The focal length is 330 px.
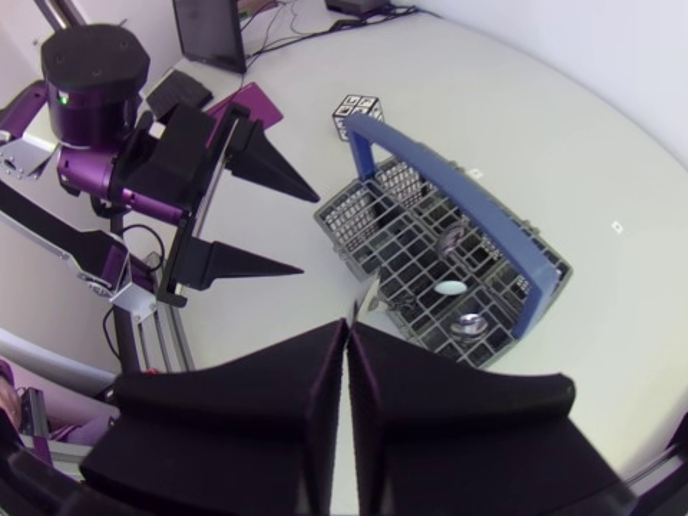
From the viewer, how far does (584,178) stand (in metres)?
0.389

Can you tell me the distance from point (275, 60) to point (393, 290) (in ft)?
2.657

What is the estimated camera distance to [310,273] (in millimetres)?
444

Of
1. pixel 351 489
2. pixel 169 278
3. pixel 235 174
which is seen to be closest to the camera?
pixel 169 278

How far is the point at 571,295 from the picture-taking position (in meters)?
0.329

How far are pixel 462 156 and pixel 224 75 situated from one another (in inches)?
30.86

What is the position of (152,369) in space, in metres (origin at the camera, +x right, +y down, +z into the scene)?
(-0.276, 0.164, 0.395)

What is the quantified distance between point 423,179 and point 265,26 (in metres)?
1.103

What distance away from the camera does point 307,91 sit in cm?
65.9

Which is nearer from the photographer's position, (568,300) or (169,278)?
(169,278)

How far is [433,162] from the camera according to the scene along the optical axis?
0.200m

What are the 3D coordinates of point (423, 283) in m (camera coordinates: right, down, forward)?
(0.067, 0.022, 0.270)

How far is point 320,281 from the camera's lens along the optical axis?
0.434m

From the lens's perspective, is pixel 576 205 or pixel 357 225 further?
pixel 576 205

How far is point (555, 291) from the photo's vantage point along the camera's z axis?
0.231 m

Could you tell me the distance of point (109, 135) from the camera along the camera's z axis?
0.547ft

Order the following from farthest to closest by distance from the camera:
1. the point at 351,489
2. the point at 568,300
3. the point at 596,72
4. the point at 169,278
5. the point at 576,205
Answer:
the point at 596,72, the point at 576,205, the point at 568,300, the point at 351,489, the point at 169,278

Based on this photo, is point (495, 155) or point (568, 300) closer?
point (568, 300)

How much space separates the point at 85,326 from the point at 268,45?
1514mm

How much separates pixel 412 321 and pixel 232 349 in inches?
10.81

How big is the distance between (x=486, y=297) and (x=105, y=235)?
471 millimetres

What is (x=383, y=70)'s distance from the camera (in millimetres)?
625

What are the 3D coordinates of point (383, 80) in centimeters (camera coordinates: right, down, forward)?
(8.2, -37.0, 60.8)
